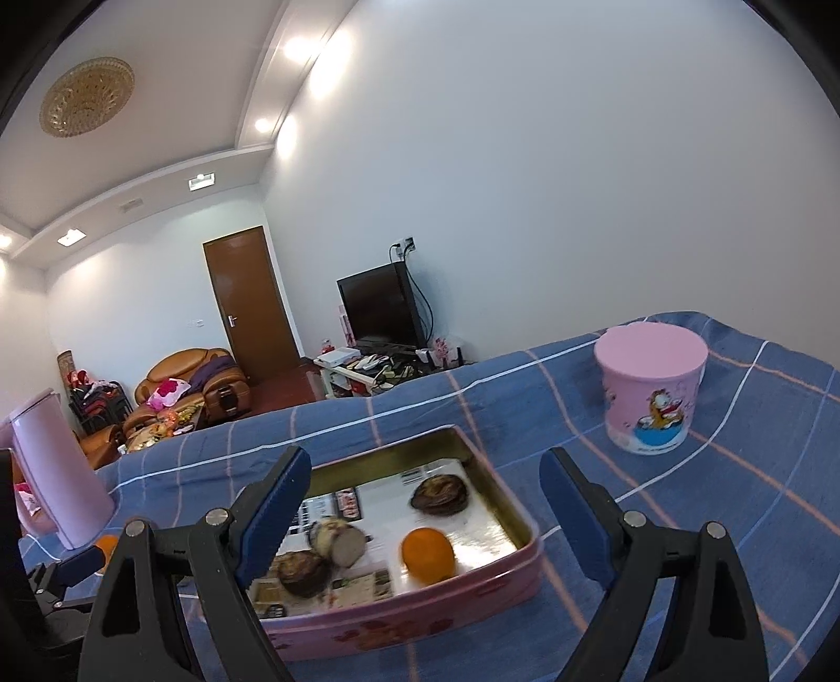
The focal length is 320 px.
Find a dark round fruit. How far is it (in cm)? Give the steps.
Pixel: (440, 494)
Opposite edges: (412, 495), (469, 495)
Apparent size = 469 − 412 = 57 px
Actual size ≈ 4.3 cm
Depth = focal length × actual size ÷ apparent size = 320 × 4.3 ÷ 57 = 24.1 cm
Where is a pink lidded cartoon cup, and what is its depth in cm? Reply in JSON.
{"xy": [650, 386], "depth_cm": 19.1}
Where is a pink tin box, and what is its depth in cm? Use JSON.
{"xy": [410, 625], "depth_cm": 12.4}
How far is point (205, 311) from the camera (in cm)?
349.4
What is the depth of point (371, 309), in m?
1.869
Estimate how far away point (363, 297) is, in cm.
189.1
